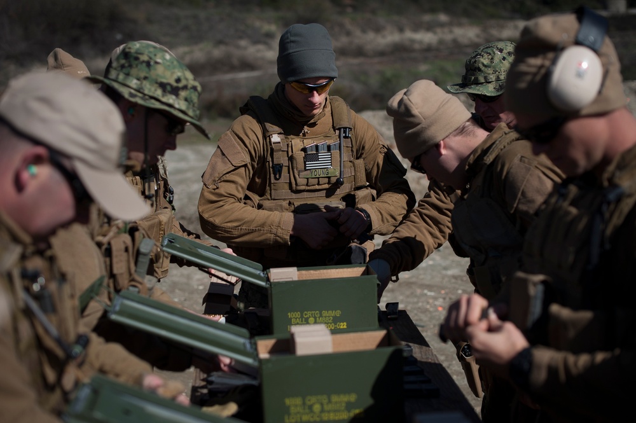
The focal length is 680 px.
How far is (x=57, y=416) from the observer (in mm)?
2090

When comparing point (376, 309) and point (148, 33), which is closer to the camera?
point (376, 309)

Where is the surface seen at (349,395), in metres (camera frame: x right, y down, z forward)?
(0.12, 0.72, 2.63)

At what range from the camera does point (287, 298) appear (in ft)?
11.2

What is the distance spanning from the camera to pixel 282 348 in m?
2.82

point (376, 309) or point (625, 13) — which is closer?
point (376, 309)

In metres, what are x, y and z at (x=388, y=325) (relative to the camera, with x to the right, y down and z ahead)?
(0.43, 0.69, 4.14)

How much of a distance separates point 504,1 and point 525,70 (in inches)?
1531

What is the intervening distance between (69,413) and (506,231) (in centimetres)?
229

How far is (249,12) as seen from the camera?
33.3m

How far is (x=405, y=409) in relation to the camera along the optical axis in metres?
2.90

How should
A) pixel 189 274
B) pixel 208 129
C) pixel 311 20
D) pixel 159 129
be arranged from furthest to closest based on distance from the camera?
pixel 311 20 > pixel 208 129 > pixel 189 274 > pixel 159 129

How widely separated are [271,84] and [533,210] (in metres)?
20.7

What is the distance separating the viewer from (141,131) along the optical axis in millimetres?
3309

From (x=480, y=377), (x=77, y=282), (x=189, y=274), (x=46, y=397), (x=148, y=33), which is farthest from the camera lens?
(x=148, y=33)

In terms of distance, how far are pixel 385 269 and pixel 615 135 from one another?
209 cm

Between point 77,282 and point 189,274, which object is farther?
point 189,274

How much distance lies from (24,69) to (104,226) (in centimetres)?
2282

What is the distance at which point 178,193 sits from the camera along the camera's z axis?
1166cm

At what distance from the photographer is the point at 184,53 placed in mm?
26281

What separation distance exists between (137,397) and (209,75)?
24.1 m

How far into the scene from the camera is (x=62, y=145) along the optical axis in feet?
6.80

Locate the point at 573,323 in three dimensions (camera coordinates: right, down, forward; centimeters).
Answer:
(89, 39, 235)
